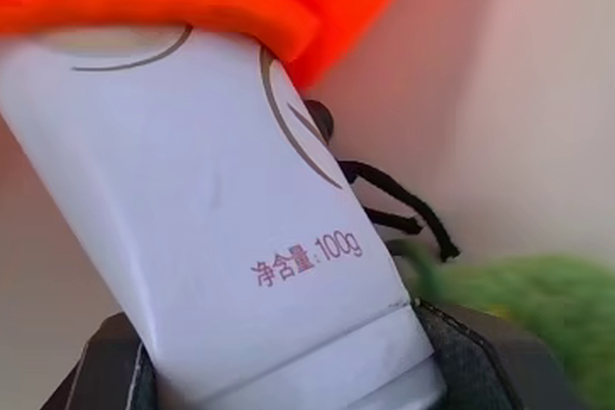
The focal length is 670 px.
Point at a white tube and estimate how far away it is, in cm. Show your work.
Position in the image: (180, 156)
Endpoints: (105, 279), (340, 170)
Apparent size = √((340 - 105)² + (279 - 170)²) = 259 px
Actual size ≈ 3.6 cm
Depth = focal length · actual size / apparent size = 670 · 3.6 / 259 = 9.3 cm
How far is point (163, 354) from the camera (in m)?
0.08
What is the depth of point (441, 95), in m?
0.14
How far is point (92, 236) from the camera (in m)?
0.09
